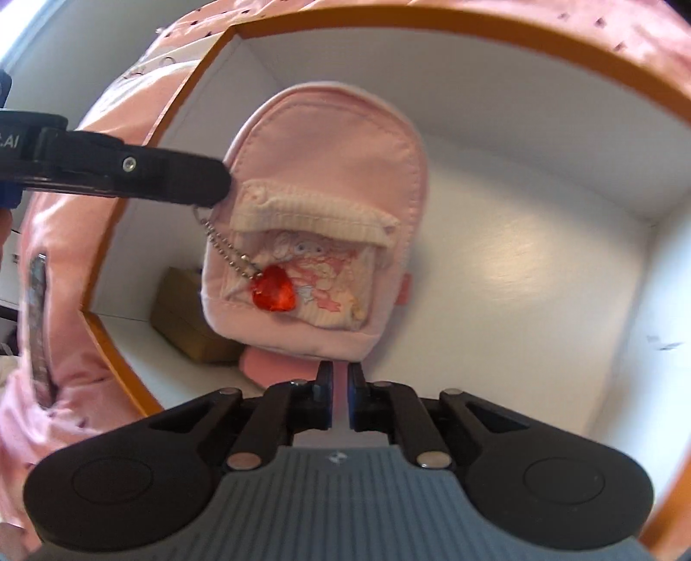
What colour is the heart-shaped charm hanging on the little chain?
Red
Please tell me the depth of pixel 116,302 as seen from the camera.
0.176 m
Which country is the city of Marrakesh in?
Marrakesh is in Morocco.
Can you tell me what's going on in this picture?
A black gripper is positioned over a white container with a brownish rim, which holds a tiny backpack with a heart charm and a couple of other small items.
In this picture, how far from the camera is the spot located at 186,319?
0.191 m
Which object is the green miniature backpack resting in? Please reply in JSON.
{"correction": "the miniature backpack is pink, not green", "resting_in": "a white box or tray with an orange-brown rim"}
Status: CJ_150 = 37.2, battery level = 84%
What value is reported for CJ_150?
37.2
